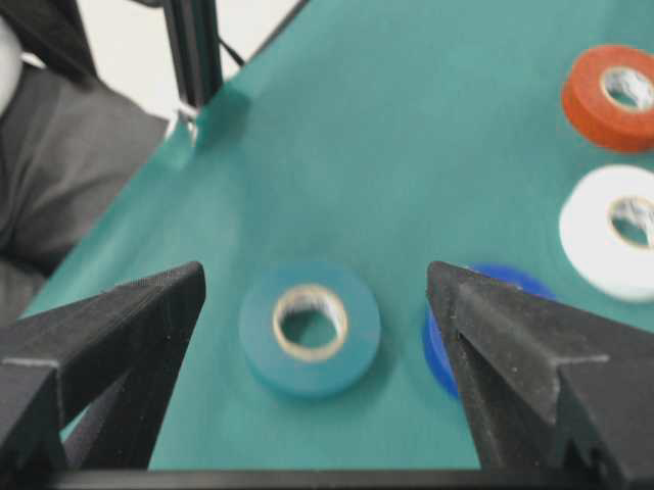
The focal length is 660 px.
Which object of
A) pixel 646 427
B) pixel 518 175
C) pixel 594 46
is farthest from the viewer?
pixel 594 46

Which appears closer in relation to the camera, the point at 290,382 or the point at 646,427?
the point at 646,427

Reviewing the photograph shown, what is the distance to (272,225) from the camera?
368mm

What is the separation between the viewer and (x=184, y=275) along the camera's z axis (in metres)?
0.140

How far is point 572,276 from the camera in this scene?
36.7 cm

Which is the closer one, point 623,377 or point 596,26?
point 623,377

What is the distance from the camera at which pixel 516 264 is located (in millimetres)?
367

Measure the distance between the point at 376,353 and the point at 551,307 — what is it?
0.228 m

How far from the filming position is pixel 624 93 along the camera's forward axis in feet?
1.406

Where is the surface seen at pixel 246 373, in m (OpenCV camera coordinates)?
(-0.038, 0.059, 0.326)

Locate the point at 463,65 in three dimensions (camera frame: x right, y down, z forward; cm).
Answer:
(9.2, -12.4, 43.8)

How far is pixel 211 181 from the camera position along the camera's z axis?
37.8cm

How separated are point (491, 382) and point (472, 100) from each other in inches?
12.91

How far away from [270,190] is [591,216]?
0.178 m

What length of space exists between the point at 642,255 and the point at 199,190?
0.244 metres

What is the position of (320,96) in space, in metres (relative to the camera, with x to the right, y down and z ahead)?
(-0.002, -0.099, 0.416)

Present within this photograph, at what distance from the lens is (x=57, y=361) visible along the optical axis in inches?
3.52

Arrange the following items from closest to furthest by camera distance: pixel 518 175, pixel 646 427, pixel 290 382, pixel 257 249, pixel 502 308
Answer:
pixel 646 427 → pixel 502 308 → pixel 290 382 → pixel 257 249 → pixel 518 175

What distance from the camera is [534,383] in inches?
3.69

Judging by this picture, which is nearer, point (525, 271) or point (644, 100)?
point (525, 271)

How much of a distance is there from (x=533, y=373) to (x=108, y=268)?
290 mm

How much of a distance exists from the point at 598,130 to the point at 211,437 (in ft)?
0.947

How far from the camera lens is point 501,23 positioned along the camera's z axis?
46.0 centimetres
